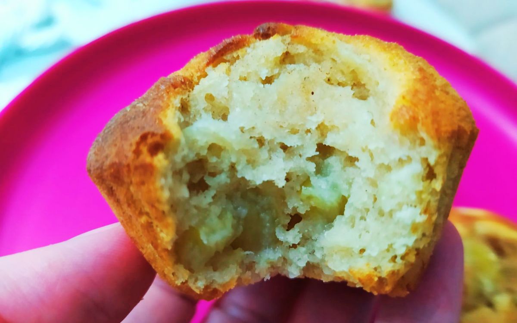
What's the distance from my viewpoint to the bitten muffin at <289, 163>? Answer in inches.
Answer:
4.8 inches.
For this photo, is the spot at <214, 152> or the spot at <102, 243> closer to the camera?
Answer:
The spot at <214, 152>.
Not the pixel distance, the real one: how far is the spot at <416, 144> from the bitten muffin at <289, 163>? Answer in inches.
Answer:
0.9 inches.
